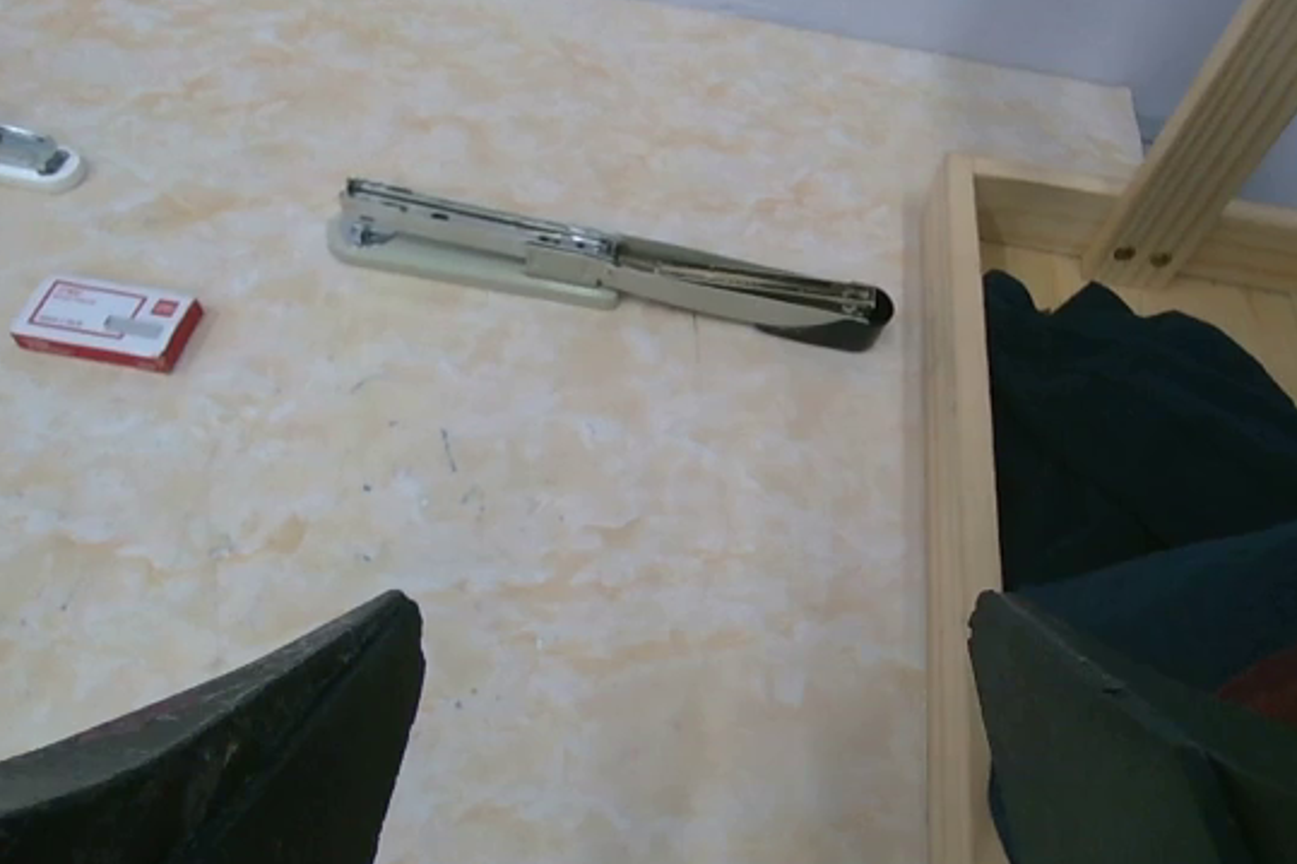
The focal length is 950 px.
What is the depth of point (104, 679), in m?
0.36
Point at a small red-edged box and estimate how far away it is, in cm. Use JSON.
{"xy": [83, 316], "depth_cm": 42.7}
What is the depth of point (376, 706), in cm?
12.5
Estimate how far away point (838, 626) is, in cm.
40.8
